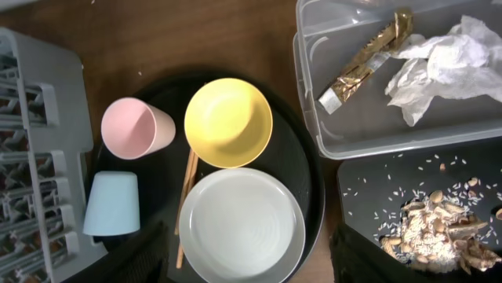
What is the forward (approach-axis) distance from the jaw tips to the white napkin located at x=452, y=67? Approx. 0.255 meters.
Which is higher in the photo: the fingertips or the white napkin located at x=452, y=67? In the photo, the white napkin located at x=452, y=67 appears higher than the fingertips.
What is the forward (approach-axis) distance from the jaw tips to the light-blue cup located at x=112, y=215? Approx. 0.205 meters.
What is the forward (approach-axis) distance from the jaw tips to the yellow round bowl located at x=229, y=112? Approx. 0.293 meters.
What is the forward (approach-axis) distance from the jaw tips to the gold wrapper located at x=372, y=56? Approx. 0.287 meters.
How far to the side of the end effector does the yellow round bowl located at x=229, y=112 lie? Looks like 0.031 meters left.
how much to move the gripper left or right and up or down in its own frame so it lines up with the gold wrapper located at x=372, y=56 Aligning the claw with the gold wrapper located at x=372, y=56 in the end effector's frame takes 0.164 meters right and 0.033 meters up.
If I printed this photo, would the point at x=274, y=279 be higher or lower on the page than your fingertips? The point at x=274, y=279 is lower in the photo.
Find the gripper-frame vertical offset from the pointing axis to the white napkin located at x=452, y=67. The up/down move of the end effector in its own frame that lines it up with the white napkin located at x=452, y=67 is 0.023 meters up.
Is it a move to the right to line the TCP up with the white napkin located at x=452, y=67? yes
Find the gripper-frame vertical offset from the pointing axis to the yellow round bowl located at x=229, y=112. Move 0.049 meters down.
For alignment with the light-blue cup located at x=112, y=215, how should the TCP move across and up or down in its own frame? The gripper should go 0.192 meters left and 0.169 meters down.
